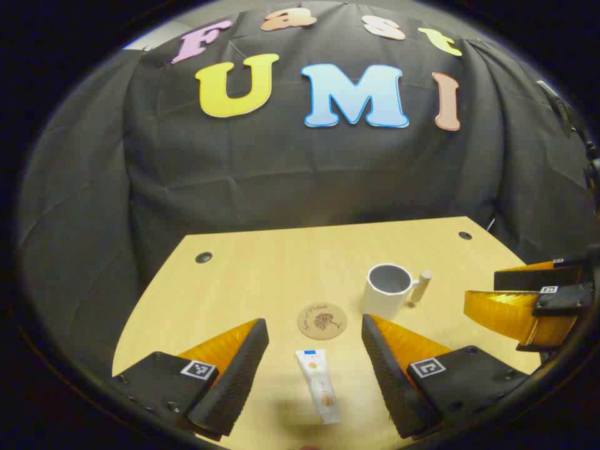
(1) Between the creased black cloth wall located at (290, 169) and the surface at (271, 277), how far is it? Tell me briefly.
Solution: Close to 481 mm.
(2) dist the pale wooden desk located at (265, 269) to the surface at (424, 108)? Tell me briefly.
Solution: 942 mm
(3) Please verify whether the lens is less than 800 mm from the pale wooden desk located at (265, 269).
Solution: Yes
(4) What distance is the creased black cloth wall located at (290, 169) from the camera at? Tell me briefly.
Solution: It's roughly 745 mm from the lens.
